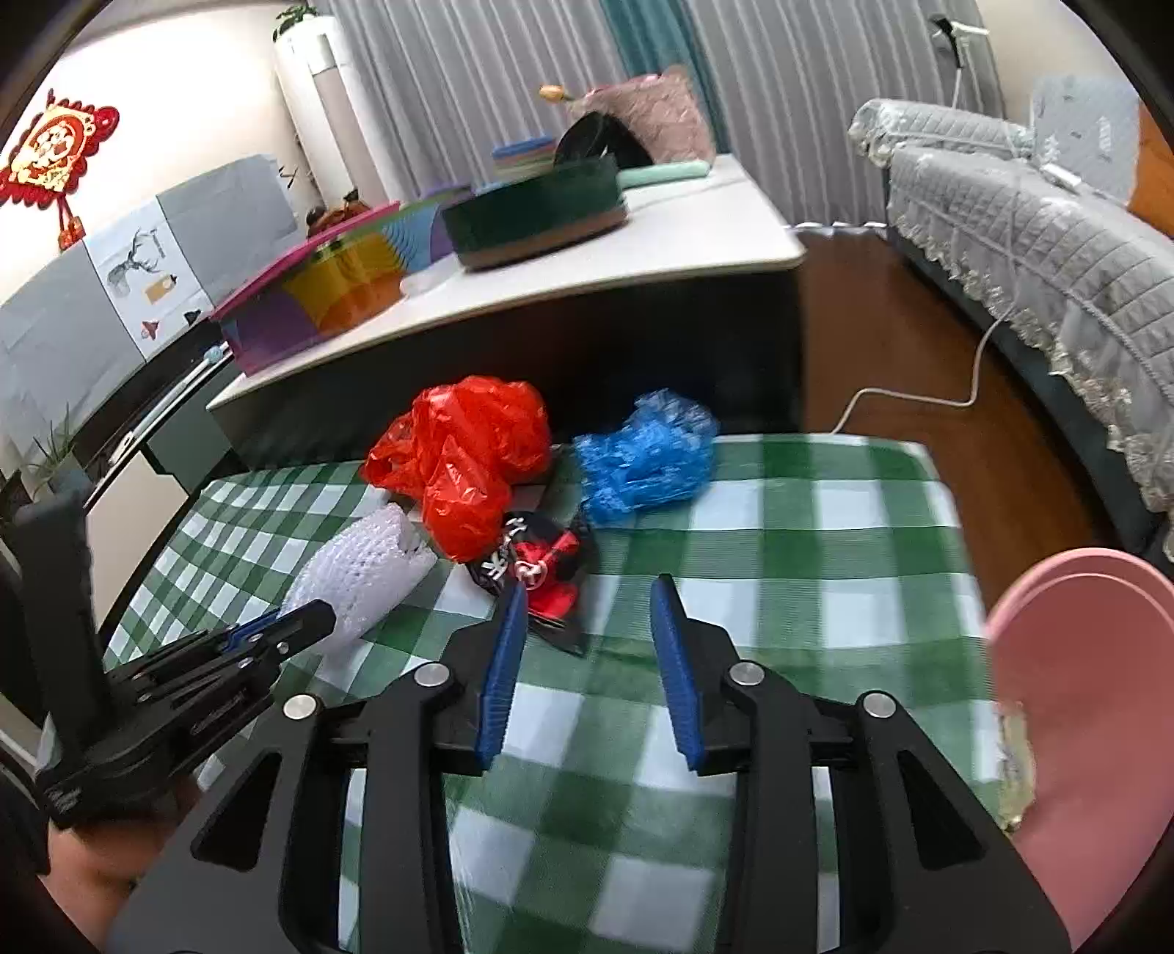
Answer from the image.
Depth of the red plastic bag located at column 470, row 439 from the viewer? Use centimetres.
It's 19.6 centimetres away.
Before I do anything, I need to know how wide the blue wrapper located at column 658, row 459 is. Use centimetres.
My estimate is 4.7 centimetres.
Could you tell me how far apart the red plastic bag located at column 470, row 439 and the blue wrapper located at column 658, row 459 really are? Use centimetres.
I'd say 8.6 centimetres.
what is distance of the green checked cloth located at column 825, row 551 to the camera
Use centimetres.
17.1 centimetres, roughly.
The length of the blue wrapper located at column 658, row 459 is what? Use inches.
2.8 inches, roughly.
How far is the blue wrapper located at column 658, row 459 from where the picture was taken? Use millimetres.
I'd estimate 208 millimetres.
